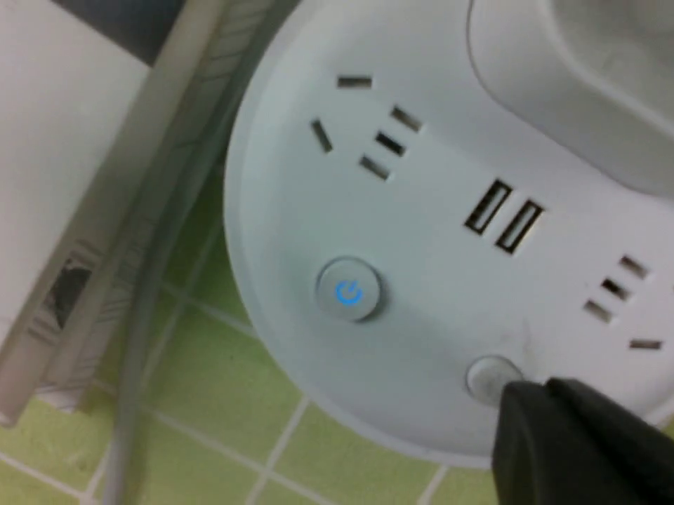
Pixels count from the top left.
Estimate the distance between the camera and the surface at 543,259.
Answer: 15.3 cm
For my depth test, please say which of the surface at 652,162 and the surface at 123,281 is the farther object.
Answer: the surface at 123,281
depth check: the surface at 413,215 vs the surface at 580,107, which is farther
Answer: the surface at 413,215
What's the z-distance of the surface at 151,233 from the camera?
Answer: 17.7 cm
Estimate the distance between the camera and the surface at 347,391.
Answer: 16.4 cm
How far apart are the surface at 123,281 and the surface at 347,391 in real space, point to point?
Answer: 7.2 cm
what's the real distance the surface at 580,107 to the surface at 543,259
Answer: 5.3 cm
